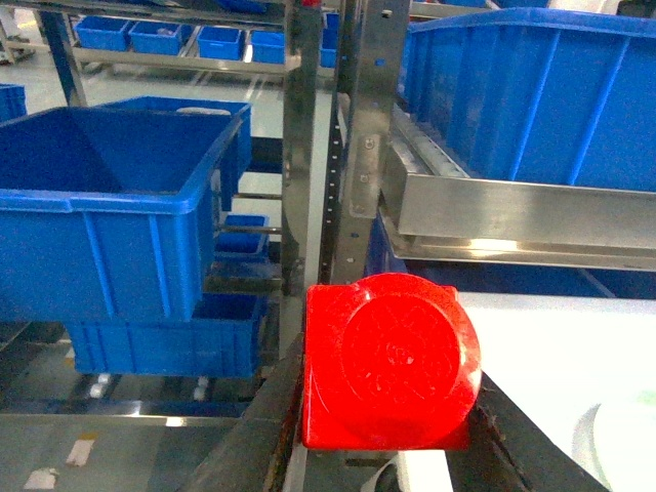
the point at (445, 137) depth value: 58.6 centimetres
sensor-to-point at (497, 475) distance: 6.5 centimetres
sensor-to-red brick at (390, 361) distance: 6.9 centimetres
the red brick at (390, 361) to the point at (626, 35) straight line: 44.1 centimetres
